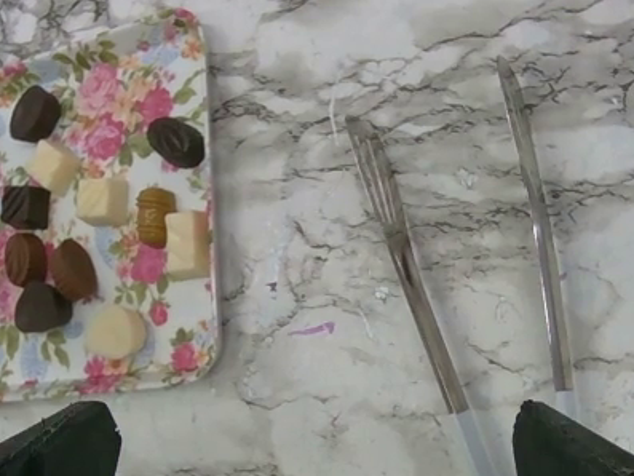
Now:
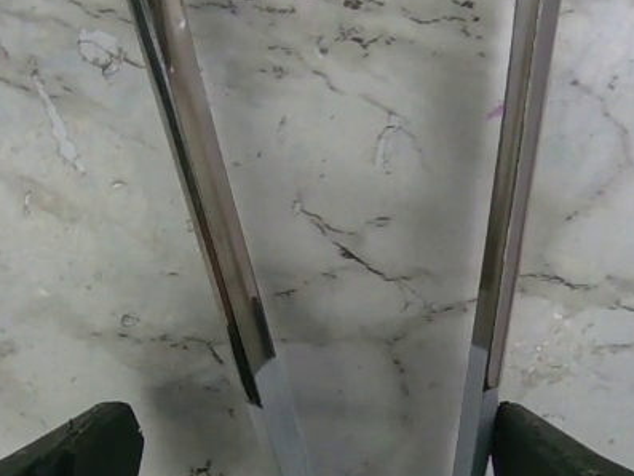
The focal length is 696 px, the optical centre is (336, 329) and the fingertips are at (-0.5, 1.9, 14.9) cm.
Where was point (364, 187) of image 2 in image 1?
[494, 329]
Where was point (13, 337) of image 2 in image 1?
[347, 422]
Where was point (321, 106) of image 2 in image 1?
[470, 298]
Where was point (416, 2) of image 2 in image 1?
[502, 251]
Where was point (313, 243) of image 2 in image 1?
[476, 358]
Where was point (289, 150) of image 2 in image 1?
[460, 319]
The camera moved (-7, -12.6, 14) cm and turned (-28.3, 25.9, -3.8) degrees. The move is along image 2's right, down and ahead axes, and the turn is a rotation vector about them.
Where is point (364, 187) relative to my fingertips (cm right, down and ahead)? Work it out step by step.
In image 1: (494, 329)
Lens distortion: small
Corrected for the turn = (494, 329) rotated by (28.3, -25.9, 3.8) degrees = (179, -51)
Disparity in y = -51 - 187 = -238 px
Pixels from centre = -51 - 329 = -380 px
Depth = (focal length · move down - pixels from centre · move ahead) / disparity = (696 · (-12.6) - (-380) · 14) / (-238) = (-8769.6 - (-5320)) / (-238) = -3449.6 / (-238) = 14.5 cm
Right of the camera = (x - centre x) · depth / focal length = (364 - 336) · 14.5 / 696 = 0.6 cm
Down from the camera = (y - centre y) · depth / focal length = (187 - 329) · 14.5 / 696 = -3.0 cm
Offset = (right, down, depth) - fingertips = (0.6, -3.0, 14.5) - (-0.5, 1.9, 14.9) = (1.1, -4.9, -0.4) cm
Would the fingertips close on that exact spot? no
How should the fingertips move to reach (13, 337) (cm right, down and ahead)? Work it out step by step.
In image 1: (347, 422)
Lens distortion: small
Corrected for the turn = (347, 422) rotated by (28.3, -25.9, 3.8) degrees = (-1, 38)
Disparity in y = 38 - 337 = -299 px
Pixels from centre = 38 - 329 = -291 px
Depth = (focal length · move down - pixels from centre · move ahead) / disparity = (696 · (-12.6) - (-291) · 14) / (-299) = (-8769.6 - (-4074)) / (-299) = -4695.6 / (-299) = 15.7 cm
Right of the camera = (x - centre x) · depth / focal length = (13 - 336) · 15.7 / 696 = -7.3 cm
Down from the camera = (y - centre y) · depth / focal length = (337 - 329) · 15.7 / 696 = 0.2 cm
Offset = (right, down, depth) - fingertips = (-7.3, 0.2, 15.7) - (-0.5, 1.9, 14.9) = (-6.8, -1.7, 0.8) cm
Would the fingertips close on that exact spot? no
